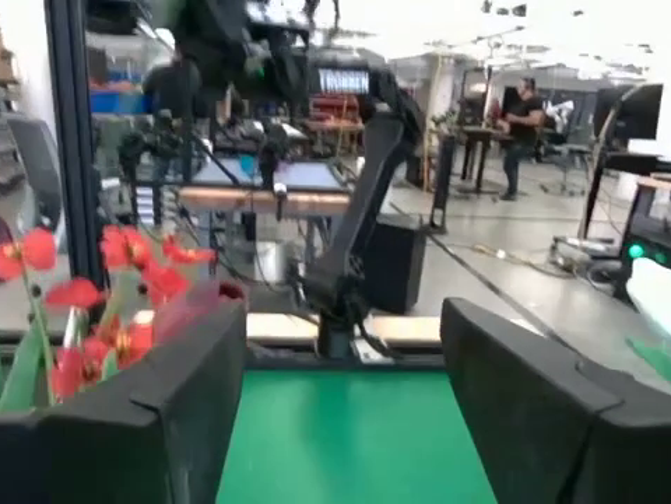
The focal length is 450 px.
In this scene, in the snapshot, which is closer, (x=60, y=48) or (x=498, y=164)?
(x=60, y=48)

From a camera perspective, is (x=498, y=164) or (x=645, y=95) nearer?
(x=645, y=95)

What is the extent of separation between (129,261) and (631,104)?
4.141 meters

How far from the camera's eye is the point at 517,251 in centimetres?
411.0

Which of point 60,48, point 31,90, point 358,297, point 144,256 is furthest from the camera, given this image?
point 31,90

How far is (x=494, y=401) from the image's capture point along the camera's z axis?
0.286 feet

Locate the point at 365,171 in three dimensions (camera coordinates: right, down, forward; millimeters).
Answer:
(42, -117, 671)

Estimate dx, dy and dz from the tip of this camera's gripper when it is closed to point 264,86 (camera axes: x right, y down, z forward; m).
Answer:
(-0.075, -0.191, 0.360)

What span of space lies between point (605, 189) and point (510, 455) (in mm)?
4334

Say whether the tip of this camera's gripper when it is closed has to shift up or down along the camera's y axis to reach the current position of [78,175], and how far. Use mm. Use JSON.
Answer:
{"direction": "up", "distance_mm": 117}

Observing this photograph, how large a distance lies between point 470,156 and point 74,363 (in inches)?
220.11

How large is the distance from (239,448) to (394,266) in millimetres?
2296

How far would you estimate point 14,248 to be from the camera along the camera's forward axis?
22.0 centimetres

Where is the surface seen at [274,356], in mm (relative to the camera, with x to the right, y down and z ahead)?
(-95, 160, 696)

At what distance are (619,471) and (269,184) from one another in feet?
6.482

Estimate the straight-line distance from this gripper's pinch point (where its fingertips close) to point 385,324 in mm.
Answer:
751

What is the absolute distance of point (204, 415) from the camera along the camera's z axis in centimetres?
7.3

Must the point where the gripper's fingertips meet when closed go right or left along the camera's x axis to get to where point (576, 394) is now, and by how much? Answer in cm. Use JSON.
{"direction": "right", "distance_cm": 3.3}

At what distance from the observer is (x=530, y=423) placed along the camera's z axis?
3.01 inches

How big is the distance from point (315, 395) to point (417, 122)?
0.411 meters

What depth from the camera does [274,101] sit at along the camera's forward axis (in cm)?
48.9

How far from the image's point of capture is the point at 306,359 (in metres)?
0.706

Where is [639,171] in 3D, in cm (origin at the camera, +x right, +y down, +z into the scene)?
(215.2, -57.2, 341.6)

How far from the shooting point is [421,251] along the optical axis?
2.820m

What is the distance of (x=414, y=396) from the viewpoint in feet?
2.190

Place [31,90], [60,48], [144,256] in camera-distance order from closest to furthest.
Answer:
[144,256] → [60,48] → [31,90]

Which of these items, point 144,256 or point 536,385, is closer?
point 536,385
